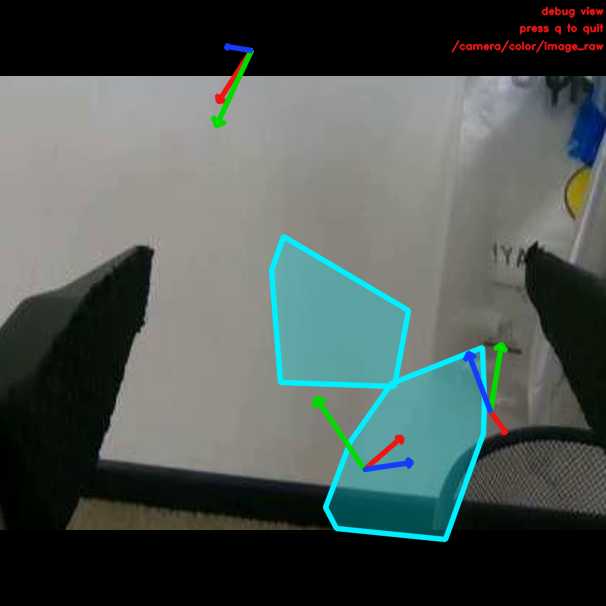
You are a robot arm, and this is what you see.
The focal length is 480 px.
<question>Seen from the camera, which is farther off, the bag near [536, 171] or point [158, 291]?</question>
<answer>point [158, 291]</answer>
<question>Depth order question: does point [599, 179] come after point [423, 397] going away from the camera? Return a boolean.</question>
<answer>False</answer>
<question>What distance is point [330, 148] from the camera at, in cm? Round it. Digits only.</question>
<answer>48</answer>
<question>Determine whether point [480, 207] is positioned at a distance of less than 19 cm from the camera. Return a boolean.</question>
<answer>False</answer>
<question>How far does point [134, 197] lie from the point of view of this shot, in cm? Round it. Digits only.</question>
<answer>52</answer>
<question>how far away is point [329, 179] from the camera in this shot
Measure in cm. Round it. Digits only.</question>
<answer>49</answer>
